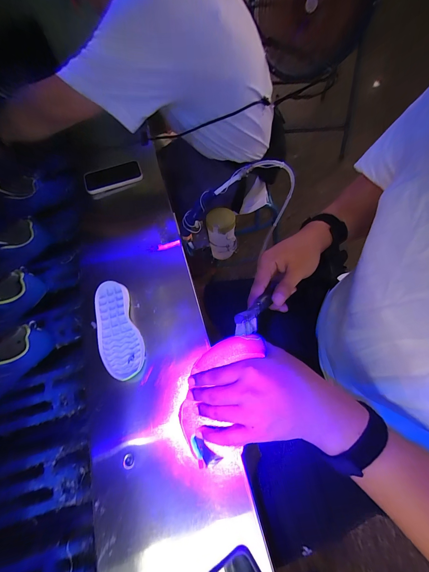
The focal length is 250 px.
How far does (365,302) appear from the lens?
13.04 inches

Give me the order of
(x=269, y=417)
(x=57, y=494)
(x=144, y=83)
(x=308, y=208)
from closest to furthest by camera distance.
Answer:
(x=269, y=417) < (x=57, y=494) < (x=144, y=83) < (x=308, y=208)

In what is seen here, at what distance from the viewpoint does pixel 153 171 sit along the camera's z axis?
75.1 centimetres

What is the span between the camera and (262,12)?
125.5 cm

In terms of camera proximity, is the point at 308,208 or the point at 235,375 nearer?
the point at 235,375

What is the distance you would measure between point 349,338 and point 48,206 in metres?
0.833

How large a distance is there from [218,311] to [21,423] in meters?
0.473

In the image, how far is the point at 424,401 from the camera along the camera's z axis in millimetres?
263

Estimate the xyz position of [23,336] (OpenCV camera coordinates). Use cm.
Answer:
(-37.1, 9.9, 48.8)

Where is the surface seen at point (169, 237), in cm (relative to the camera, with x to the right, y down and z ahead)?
(-10.7, -11.7, 60.5)

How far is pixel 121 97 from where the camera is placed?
514 mm

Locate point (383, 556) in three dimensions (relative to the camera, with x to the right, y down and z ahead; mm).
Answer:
(596, 957, 888)

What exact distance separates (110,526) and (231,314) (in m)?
0.463

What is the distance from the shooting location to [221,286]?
71.4 cm

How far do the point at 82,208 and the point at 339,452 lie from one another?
0.870m

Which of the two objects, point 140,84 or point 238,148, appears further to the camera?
point 238,148

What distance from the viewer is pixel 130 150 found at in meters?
0.646

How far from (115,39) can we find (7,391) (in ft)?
2.292

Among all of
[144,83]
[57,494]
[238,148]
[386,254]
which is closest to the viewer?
[386,254]

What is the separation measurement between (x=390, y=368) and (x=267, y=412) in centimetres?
16.1

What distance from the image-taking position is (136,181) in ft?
2.292

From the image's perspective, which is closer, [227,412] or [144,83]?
[227,412]

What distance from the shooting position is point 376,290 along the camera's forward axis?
31.3 centimetres
